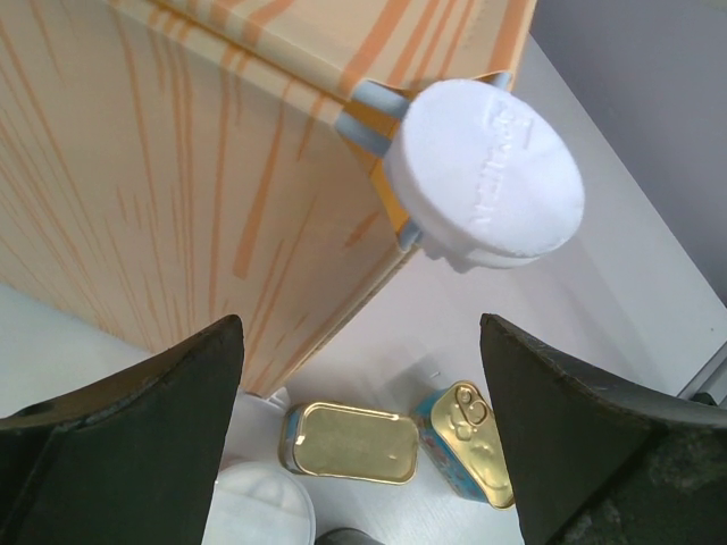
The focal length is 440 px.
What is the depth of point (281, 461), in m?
0.345
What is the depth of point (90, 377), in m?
0.322
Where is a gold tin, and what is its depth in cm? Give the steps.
Position in the image: (332, 439)
Edge pixels: (345, 477), (352, 406)
Apparent span = √((352 - 345)² + (477 - 406)²) = 71 px
Actual span ≈ 4.9 cm
Depth = focal length × actual span / apparent span = 440 × 4.9 / 71 = 30.4 cm
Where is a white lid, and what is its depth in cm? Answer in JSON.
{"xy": [261, 505], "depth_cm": 22.5}
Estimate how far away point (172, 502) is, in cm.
9.5
